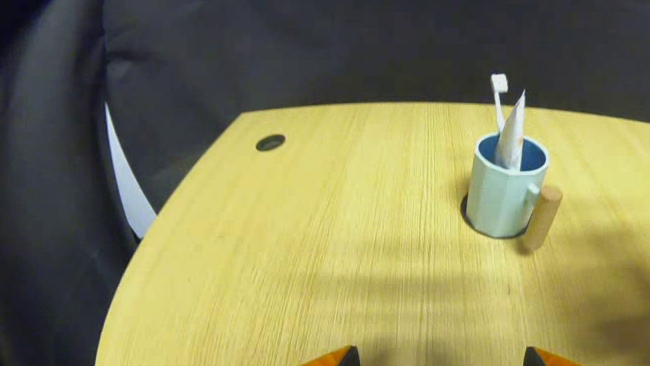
Estimate how far from the lens the wooden desktop @ (323,272) is. I need it in centimeters. Number only. 34.4
The point at (438,326) is how far from the camera, in centimeters? Number only. 25.7
Compare the dark round coaster @ (467,209) with the point at (441,52): which one is closer to the camera? dark round coaster @ (467,209)
